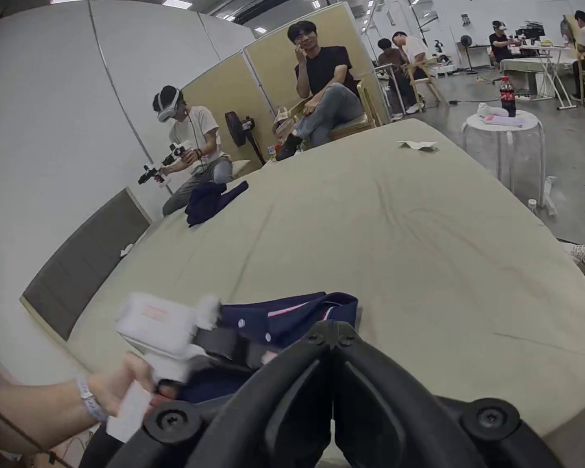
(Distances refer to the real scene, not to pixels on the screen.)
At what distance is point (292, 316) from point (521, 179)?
1069mm

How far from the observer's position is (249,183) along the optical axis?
1.11 m

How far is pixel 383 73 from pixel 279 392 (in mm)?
3456

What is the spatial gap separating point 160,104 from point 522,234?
6.448ft

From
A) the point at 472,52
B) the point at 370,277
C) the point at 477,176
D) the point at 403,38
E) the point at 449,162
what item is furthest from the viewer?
the point at 472,52

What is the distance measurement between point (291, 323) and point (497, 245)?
0.33m

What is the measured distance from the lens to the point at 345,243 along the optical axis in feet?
1.39

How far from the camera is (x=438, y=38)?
13.549 ft

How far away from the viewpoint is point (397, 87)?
2.48 meters

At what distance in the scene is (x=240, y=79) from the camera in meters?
1.84

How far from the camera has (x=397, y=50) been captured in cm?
226.4

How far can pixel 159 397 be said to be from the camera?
0.20 meters

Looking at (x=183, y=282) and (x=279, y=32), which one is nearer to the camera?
(x=183, y=282)

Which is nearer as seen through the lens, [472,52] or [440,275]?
[440,275]

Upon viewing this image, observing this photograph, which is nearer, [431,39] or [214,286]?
[214,286]

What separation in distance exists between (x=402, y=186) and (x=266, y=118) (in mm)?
1882

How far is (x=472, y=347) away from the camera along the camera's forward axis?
17.9 cm

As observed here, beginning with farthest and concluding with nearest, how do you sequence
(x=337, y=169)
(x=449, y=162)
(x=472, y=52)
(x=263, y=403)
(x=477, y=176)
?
(x=472, y=52), (x=337, y=169), (x=449, y=162), (x=477, y=176), (x=263, y=403)

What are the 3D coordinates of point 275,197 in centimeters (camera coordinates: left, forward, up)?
(6.1, 78.5, 12.4)

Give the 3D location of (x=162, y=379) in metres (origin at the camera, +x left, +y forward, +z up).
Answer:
(0.160, 0.215, -0.170)

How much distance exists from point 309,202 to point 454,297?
45.7 cm

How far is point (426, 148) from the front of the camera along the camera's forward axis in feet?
1.94

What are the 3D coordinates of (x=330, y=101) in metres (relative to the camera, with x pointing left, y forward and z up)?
(-0.200, 1.199, 0.775)
